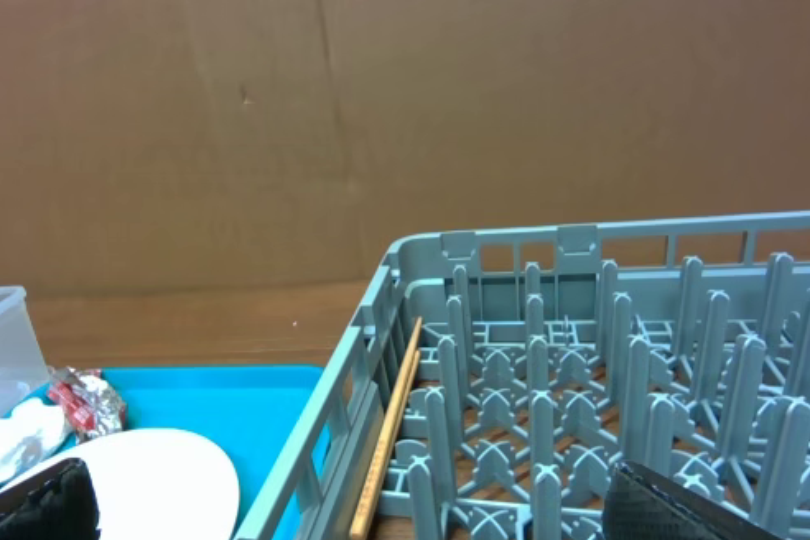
| closer object to fingertips the tissue vs the wooden stick at column 409, row 367 | The wooden stick. |
| the grey dish rack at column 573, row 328 lateral side relative to the gripper | Right. |
| gripper approach offset of the grey dish rack | 31.6 cm. |
